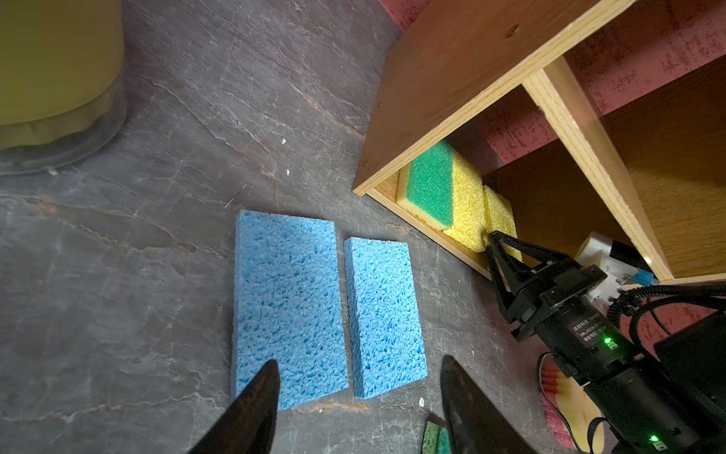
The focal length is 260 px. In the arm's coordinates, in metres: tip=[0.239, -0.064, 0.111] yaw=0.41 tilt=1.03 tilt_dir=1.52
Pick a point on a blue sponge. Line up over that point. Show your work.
Blue sponge: pixel (389, 356)
Going straight down, the gripper lands at: (262, 361)
Offset right in the image ≈ 0.102 m
Offset up in the image ≈ 0.001 m
Image right, in the arm's axes = (cos(yaw), sin(yaw)) = (cos(0.41), sin(0.41)) = (0.917, 0.399)
Image up, in the arm's axes = (-sin(yaw), cos(yaw)) = (-0.399, 0.917)
Move = offset right · image right + offset up · image up = 0.102 · (0.917, 0.399) + 0.001 · (-0.399, 0.917) = (0.093, 0.042) m
Target = tip + move = (0.239, -0.064) + (0.093, 0.042) = (0.332, -0.022) m
Length of the move = √(0.093² + 0.042²) = 0.102 m
Already lined up (within 0.02 m)? 0.102 ≥ 0.02, so no
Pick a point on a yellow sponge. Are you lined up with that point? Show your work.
Yellow sponge: pixel (467, 230)
Going straight down, the gripper lands at: (262, 361)
Offset right in the image ≈ 0.217 m
Offset up in the image ≈ 0.128 m
Image right, in the arm's axes = (cos(yaw), sin(yaw)) = (cos(0.41), sin(0.41)) = (0.917, 0.399)
Image up, in the arm's axes = (-sin(yaw), cos(yaw)) = (-0.399, 0.917)
Move = offset right · image right + offset up · image up = 0.217 · (0.917, 0.399) + 0.128 · (-0.399, 0.917) = (0.148, 0.204) m
Target = tip + move = (0.239, -0.064) + (0.148, 0.204) = (0.387, 0.140) m
Length of the move = √(0.148² + 0.204²) = 0.252 m
Lined up (within 0.02 m)? 0.252 ≥ 0.02, so no
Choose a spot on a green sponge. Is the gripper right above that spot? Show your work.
Green sponge: pixel (424, 177)
Going straight down, the gripper lands at: (262, 361)
Offset right in the image ≈ 0.139 m
Offset up in the image ≈ 0.167 m
Image right, in the arm's axes = (cos(yaw), sin(yaw)) = (cos(0.41), sin(0.41)) = (0.917, 0.399)
Image up, in the arm's axes = (-sin(yaw), cos(yaw)) = (-0.399, 0.917)
Move = offset right · image right + offset up · image up = 0.139 · (0.917, 0.399) + 0.167 · (-0.399, 0.917) = (0.061, 0.209) m
Target = tip + move = (0.239, -0.064) + (0.061, 0.209) = (0.300, 0.145) m
Length of the move = √(0.061² + 0.209²) = 0.218 m
Lined up (within 0.02 m)? 0.218 ≥ 0.02, so no
